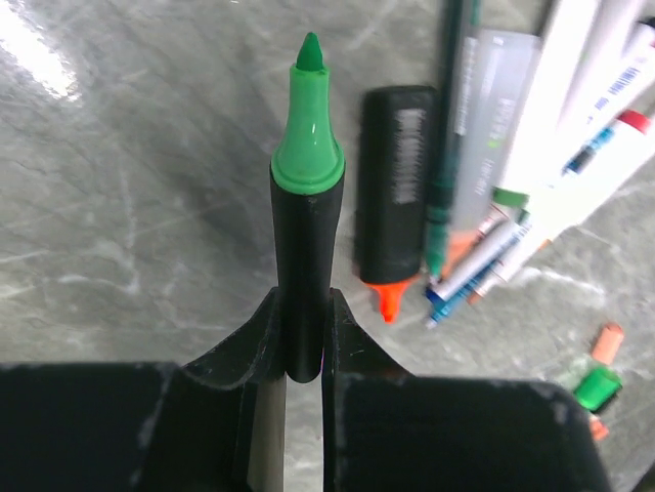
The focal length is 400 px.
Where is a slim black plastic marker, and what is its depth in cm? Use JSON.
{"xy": [308, 163], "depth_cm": 7.7}
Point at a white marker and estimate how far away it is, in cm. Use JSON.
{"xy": [612, 166], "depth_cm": 18.6}
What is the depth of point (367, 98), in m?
0.134
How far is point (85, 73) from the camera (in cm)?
10.5
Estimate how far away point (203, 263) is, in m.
0.147
